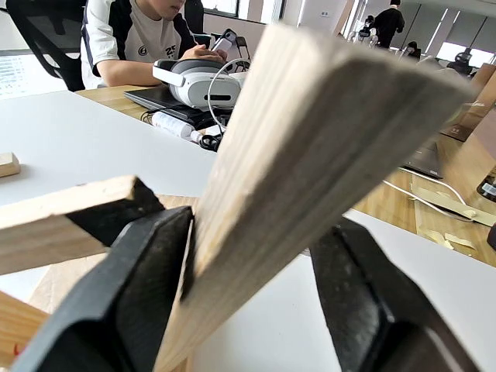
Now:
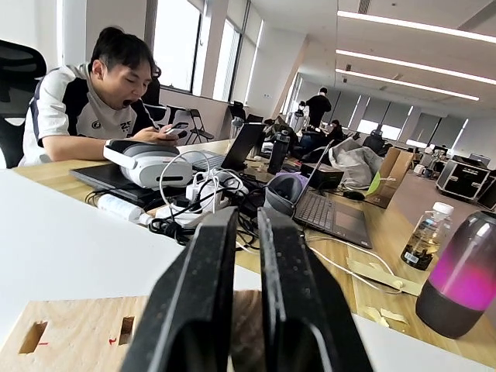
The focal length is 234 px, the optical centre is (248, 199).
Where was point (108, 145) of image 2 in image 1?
[156, 65]
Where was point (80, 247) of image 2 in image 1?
[140, 156]
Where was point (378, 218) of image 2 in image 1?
[453, 151]
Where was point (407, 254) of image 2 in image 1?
[485, 185]
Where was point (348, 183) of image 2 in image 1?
hidden
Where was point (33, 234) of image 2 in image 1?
[99, 143]
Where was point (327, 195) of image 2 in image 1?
hidden
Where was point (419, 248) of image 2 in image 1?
out of view
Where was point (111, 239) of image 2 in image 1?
[166, 151]
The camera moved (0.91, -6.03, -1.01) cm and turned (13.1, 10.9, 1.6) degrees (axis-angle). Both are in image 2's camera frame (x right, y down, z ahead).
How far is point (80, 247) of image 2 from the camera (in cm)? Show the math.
Same point in image 1: (140, 156)
Lens distortion: small
With the camera's turn undone = (140, 156) rotated by (-13.1, -10.9, -1.6) degrees = (82, 212)
Parallax in y = 212 - 247 = -35 px
Pixels from centre = 212 - 199 = 13 px
Depth = (focal length * move down - pixels from centre * move ahead) / parallax = (234 * (-6.03) - 13 * (-1.01)) / (-35) = (-1411.02 - (-13.13)) / (-35) = -1397.89 / (-35) = 39.9 cm
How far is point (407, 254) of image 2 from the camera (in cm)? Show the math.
Same point in image 1: (485, 185)
Lens distortion: small
With the camera's turn undone = (485, 185) rotated by (-13.1, -10.9, -1.6) degrees = (410, 232)
Parallax in y = 232 - 254 = -22 px
Pixels from centre = 232 - 199 = 33 px
Depth = (focal length * move down - pixels from centre * move ahead) / parallax = (234 * (-6.03) - 33 * (-1.01)) / (-22) = (-1411.02 - (-33.33)) / (-22) = -1377.69 / (-22) = 62.6 cm
